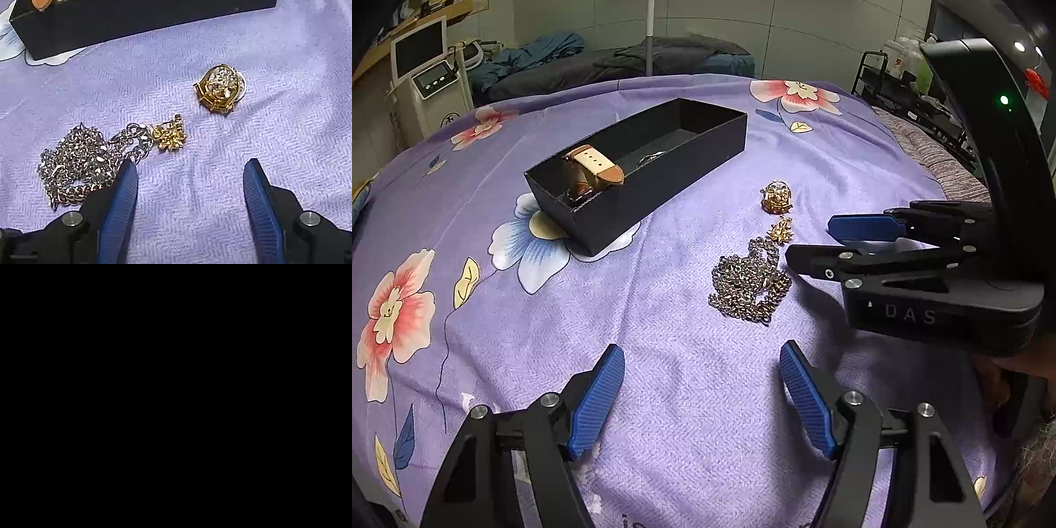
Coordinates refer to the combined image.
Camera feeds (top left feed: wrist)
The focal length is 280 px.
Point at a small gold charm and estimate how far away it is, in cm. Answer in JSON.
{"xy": [170, 137], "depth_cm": 13.9}
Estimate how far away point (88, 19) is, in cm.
17.8
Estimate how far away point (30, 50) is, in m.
0.18
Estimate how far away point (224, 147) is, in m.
0.14
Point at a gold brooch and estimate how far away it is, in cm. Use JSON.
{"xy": [220, 89], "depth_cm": 14.6}
